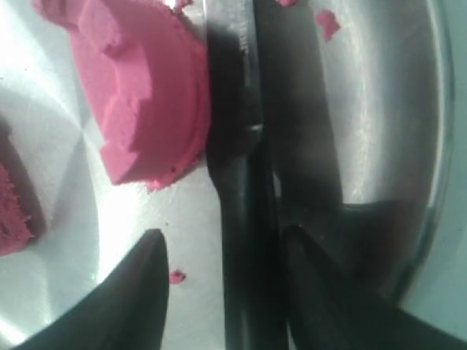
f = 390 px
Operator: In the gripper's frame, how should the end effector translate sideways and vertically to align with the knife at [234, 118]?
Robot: Right: 0.2 inches; up: 1.9 inches.
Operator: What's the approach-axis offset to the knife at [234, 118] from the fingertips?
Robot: 0.4 inches.
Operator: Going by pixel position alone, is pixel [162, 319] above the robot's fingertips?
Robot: No.
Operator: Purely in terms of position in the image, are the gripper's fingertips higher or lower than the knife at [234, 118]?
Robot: Lower.
